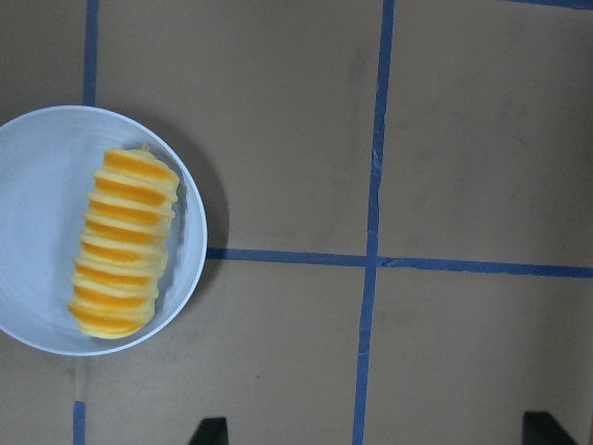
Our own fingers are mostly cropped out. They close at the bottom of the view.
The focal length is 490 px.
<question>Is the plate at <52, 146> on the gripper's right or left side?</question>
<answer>I'd say left.</answer>
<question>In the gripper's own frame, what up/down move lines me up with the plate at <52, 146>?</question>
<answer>Shift 11.6 centimetres up.</answer>
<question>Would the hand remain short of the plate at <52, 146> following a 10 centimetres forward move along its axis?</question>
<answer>yes</answer>
